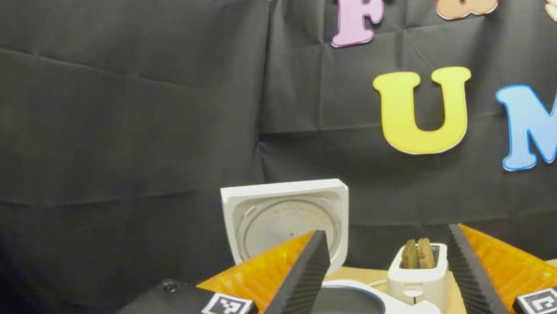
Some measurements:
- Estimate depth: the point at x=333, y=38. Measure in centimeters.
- 106.9 centimeters
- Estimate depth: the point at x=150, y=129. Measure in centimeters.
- 87.7 centimeters
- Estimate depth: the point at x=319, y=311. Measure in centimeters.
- 53.1 centimeters
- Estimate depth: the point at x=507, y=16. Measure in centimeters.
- 64.2 centimeters
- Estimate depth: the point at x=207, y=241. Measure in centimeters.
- 102.1 centimeters
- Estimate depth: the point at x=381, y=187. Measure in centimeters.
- 94.0 centimeters
